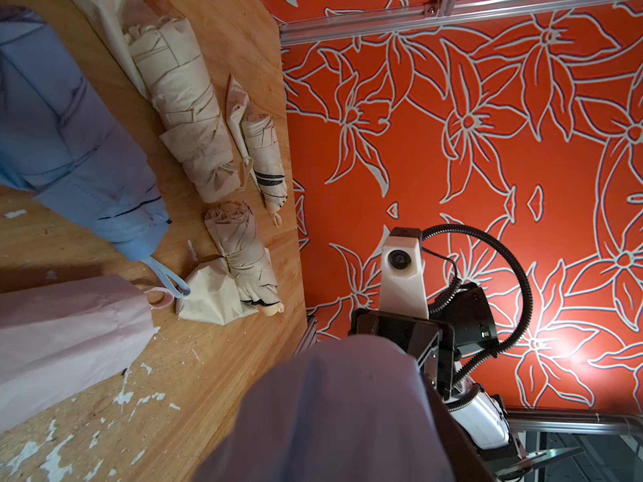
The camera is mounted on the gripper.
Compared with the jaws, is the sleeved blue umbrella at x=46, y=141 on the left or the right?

Left!

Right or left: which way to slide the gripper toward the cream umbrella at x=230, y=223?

Left for the cream umbrella at x=230, y=223.

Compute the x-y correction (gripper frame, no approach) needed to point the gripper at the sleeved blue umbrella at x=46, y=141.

It's 18 centimetres to the left and 6 centimetres up.

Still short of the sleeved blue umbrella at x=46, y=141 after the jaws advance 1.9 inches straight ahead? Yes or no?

Yes

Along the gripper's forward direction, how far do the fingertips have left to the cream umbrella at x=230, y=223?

24 centimetres more.

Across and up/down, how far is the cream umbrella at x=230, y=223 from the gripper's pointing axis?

The sideways and vertical offset from the gripper's axis to the cream umbrella at x=230, y=223 is 15 centimetres to the left and 5 centimetres down.

